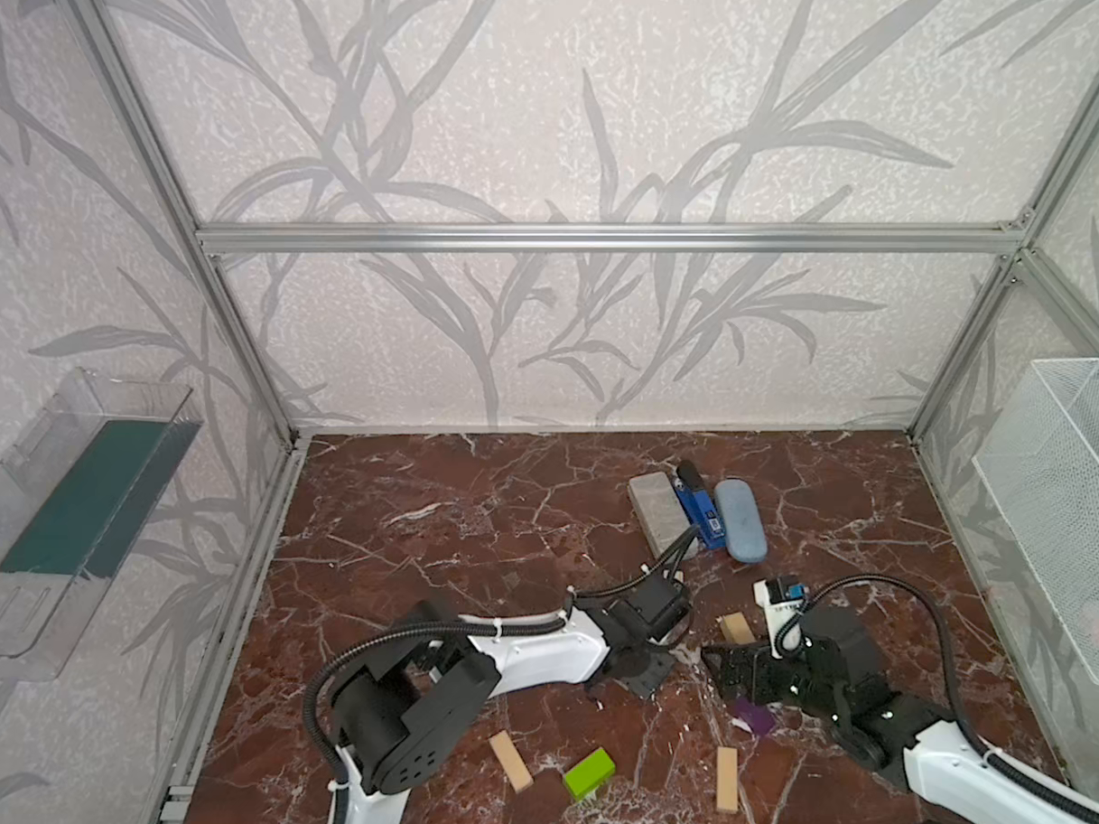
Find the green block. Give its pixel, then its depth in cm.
(583, 777), 82.9 cm
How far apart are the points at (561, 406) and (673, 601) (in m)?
0.589
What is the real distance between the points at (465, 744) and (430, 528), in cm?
36.7
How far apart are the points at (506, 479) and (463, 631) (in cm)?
64.9
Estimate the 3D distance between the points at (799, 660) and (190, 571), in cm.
86.4
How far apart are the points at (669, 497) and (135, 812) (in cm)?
86.2
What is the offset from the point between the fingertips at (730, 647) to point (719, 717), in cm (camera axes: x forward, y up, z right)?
3.1, -10.2, -0.8
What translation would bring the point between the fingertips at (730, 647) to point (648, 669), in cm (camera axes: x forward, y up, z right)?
-2.3, -2.3, -10.9
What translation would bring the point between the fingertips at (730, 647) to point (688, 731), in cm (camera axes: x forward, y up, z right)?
1.6, -11.6, -5.2
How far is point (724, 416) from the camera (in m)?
1.271
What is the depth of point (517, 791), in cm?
83.3
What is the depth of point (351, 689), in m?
0.516
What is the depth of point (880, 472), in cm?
118.6
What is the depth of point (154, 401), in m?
0.896
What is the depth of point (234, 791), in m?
0.844
